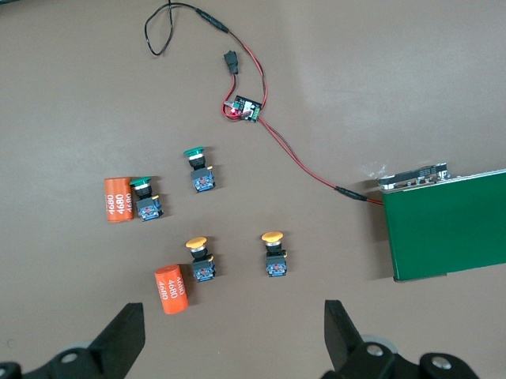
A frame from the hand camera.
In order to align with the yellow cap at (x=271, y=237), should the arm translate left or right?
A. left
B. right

B.

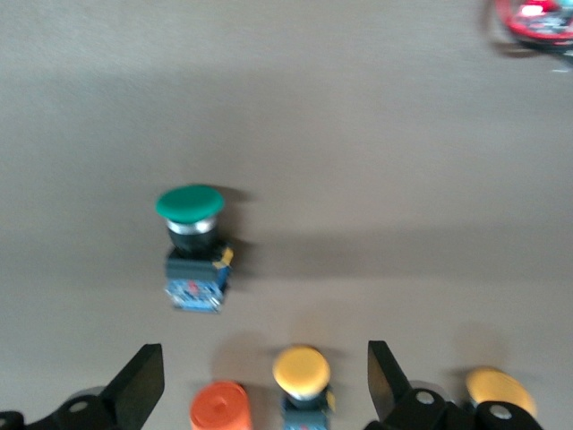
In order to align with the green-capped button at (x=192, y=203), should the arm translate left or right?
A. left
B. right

A.

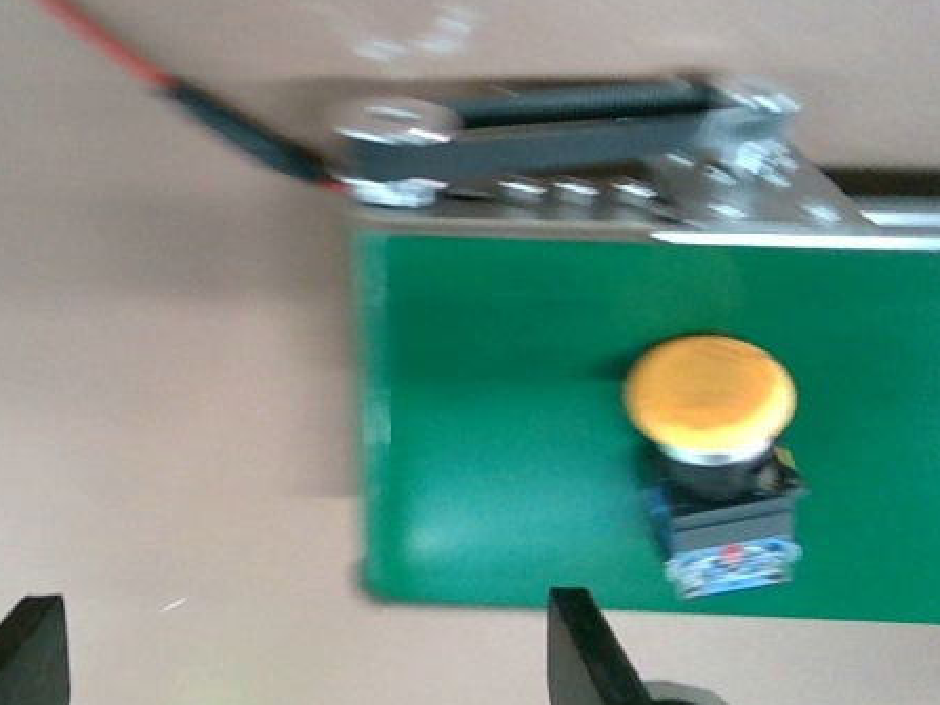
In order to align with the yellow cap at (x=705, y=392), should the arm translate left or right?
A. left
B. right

B.

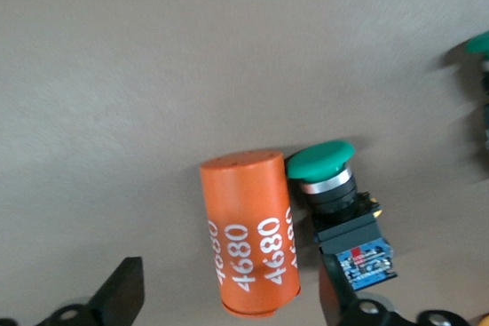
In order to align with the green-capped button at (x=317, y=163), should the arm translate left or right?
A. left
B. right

B.

